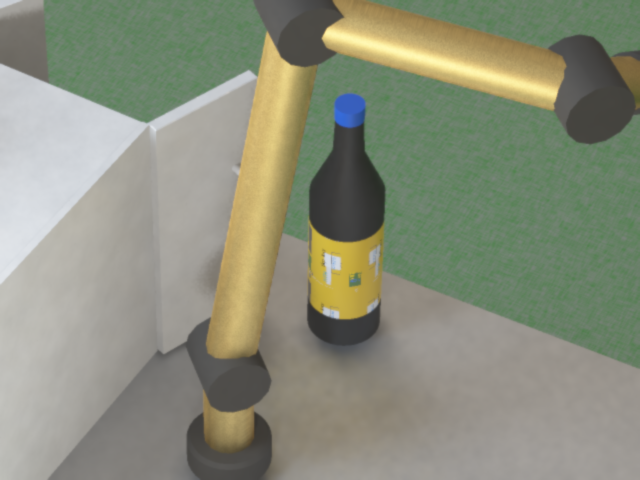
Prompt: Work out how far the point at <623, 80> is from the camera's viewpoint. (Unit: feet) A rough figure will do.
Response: roughly 8 ft

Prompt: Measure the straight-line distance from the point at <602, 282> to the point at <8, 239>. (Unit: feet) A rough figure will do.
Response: roughly 5 ft

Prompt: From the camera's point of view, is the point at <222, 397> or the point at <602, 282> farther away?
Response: the point at <602, 282>

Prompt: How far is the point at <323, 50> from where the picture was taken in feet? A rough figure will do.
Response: roughly 8 ft

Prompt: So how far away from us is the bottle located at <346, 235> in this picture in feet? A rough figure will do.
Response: roughly 9 ft

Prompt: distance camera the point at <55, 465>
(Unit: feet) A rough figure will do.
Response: roughly 9 ft

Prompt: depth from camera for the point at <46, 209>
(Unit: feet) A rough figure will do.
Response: roughly 9 ft

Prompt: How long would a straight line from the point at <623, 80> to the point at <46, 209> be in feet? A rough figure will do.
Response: roughly 2 ft

